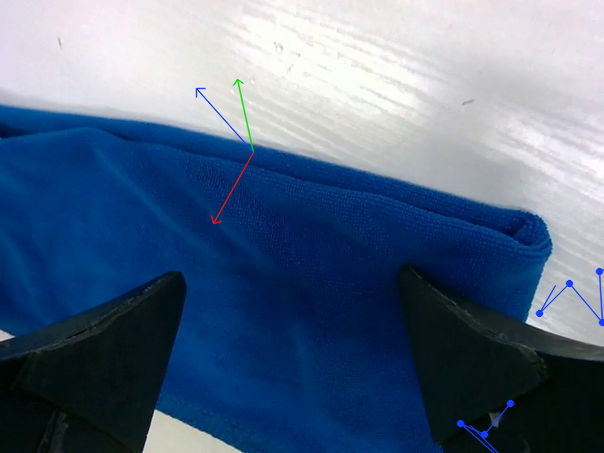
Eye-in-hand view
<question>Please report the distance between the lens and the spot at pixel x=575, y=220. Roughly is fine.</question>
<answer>5 inches</answer>
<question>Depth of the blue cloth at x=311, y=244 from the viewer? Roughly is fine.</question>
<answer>6 inches</answer>
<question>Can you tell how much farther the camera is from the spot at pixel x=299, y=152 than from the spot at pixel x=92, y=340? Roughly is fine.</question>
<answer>3 inches</answer>
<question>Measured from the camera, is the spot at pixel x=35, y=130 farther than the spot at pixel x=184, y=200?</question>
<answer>yep</answer>
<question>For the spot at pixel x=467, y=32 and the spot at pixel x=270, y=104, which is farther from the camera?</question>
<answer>the spot at pixel x=270, y=104</answer>
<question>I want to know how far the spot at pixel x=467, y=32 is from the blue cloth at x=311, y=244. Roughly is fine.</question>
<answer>4 inches</answer>
